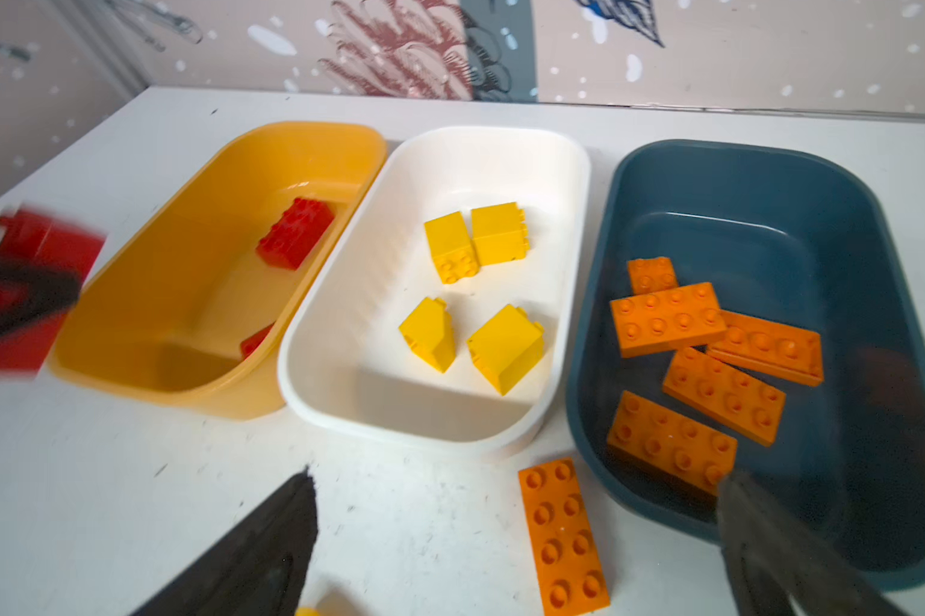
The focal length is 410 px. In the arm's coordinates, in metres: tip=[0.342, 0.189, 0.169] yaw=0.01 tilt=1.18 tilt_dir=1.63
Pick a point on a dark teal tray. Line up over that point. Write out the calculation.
Dark teal tray: pixel (816, 218)
Spot straight below the gripper: (548, 570)
Gap right in the picture ≈ 0.205 m
Gap up in the picture ≈ 0.194 m
Picture right, in the arm's axes = (cos(yaw), sin(yaw)) = (cos(0.01), sin(0.01)) = (1.000, 0.010)
Picture up, in the arm's axes = (-sin(yaw), cos(yaw)) = (-0.010, 1.000)
Move = gap right · picture right + gap up · picture up = 0.205 · (1.000, 0.010) + 0.194 · (-0.010, 1.000) = (0.203, 0.196) m
New position = tip + move = (0.342, 0.189) + (0.203, 0.196) = (0.545, 0.385) m
Length of the move = √(0.203² + 0.196²) = 0.282 m
Lined up already (within 0.02 m)? 0.282 ≥ 0.02, so no
